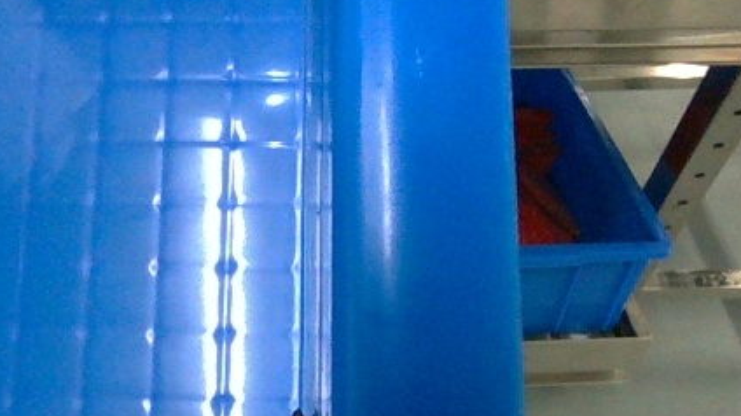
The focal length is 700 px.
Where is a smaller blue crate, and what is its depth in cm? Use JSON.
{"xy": [577, 285], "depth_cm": 92.6}
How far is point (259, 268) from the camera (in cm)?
22.1
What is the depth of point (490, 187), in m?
0.066
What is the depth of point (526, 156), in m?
1.123
